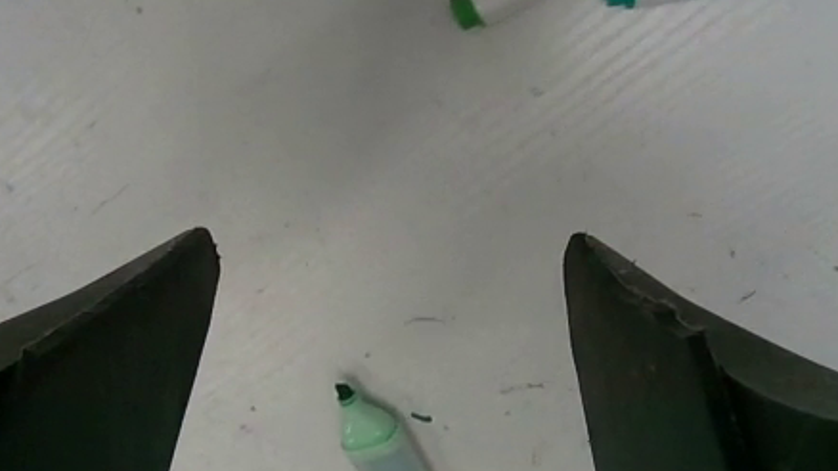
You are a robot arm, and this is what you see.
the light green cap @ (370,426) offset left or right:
Left by 0.5 in.
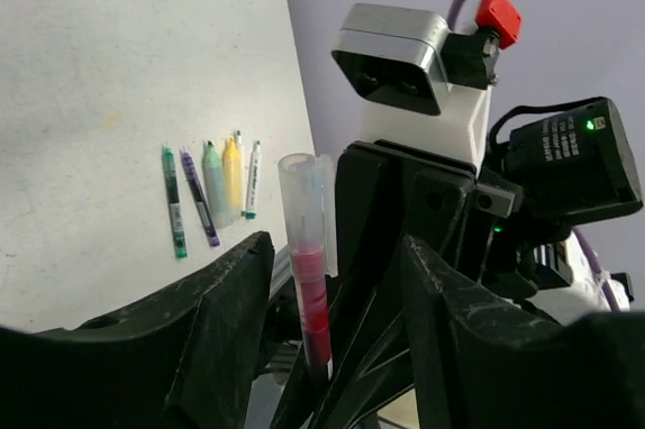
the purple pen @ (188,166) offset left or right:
Left by 6.9 in.
